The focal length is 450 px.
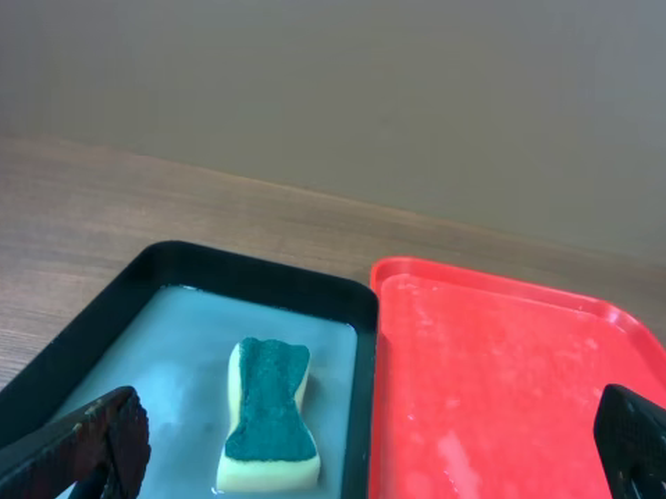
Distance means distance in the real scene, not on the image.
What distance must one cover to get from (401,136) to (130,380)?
426mm

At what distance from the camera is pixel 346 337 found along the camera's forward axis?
36.8cm

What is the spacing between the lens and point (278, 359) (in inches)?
11.63

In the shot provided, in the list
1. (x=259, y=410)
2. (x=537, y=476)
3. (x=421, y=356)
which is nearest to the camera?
(x=259, y=410)

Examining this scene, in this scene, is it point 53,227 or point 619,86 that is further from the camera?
point 619,86

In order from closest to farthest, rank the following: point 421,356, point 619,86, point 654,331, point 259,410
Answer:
point 259,410 → point 421,356 → point 654,331 → point 619,86

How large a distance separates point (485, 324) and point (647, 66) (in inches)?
15.18

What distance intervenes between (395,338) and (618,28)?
448mm

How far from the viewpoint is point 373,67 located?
54.1 cm

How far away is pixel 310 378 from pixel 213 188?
0.323 meters

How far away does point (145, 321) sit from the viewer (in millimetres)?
344

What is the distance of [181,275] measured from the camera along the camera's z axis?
0.384m

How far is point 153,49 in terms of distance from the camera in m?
0.552

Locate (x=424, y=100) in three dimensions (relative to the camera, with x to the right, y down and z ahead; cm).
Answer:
(11.5, -18.6, 55.6)

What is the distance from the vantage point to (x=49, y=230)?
430 mm

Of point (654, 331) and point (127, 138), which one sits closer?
point (654, 331)

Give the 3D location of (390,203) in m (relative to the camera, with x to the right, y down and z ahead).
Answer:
(0.081, -0.064, 0.631)

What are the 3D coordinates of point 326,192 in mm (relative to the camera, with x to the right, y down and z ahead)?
(-8, -78, 625)

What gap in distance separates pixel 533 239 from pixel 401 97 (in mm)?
274

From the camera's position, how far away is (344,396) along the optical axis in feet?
1.033

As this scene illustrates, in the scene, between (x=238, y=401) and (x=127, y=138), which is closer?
(x=238, y=401)

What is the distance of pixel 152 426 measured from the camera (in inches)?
10.72

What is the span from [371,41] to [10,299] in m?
0.436
